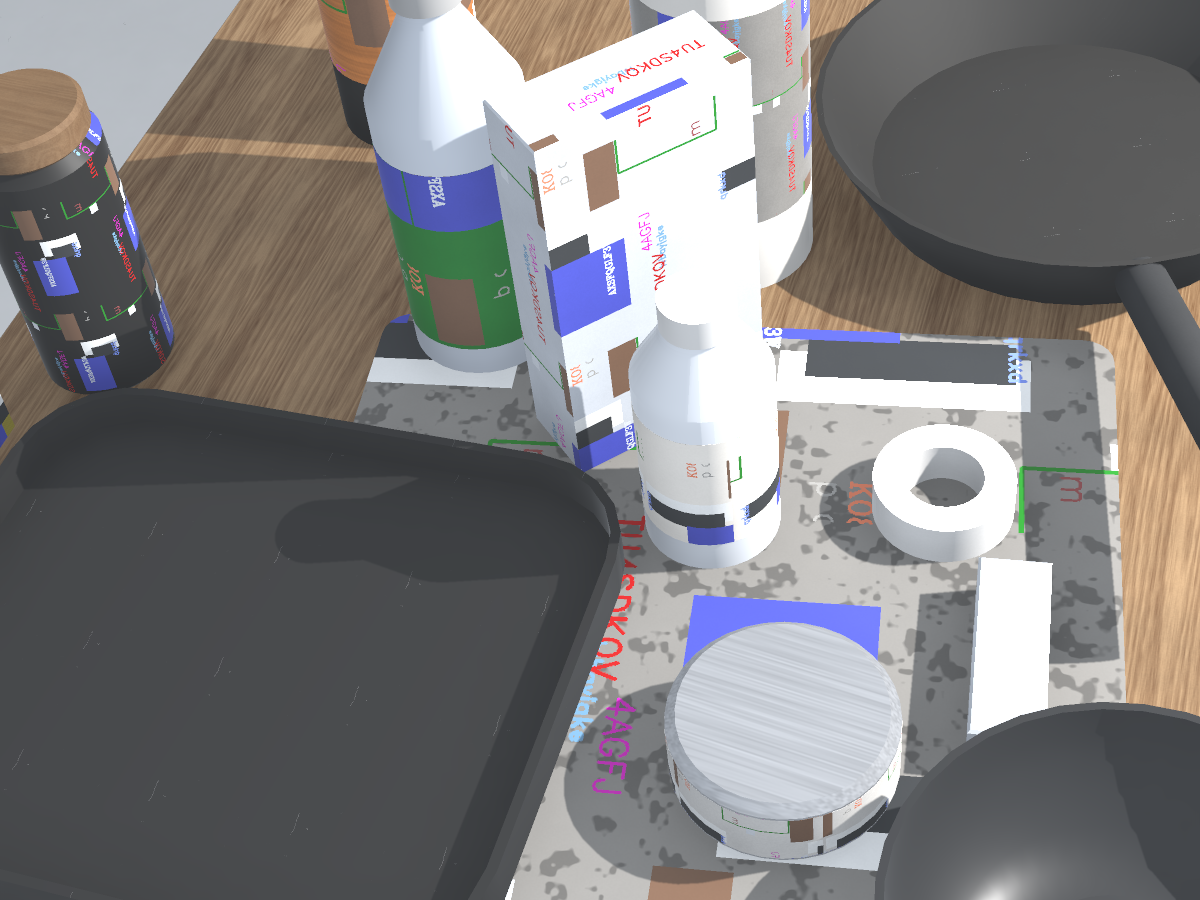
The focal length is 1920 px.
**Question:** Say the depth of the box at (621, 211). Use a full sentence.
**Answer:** The distance from the camera to the box at (621, 211) is 28.8 in.

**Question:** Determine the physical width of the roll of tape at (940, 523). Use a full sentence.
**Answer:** The roll of tape at (940, 523) measures 2.2 in across.

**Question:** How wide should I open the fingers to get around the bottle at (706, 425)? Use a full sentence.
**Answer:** The width across the bottle at (706, 425) works out to 2.1 in.

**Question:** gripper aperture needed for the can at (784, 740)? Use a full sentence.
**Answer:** The can at (784, 740) is approximately 3.3 in in width.

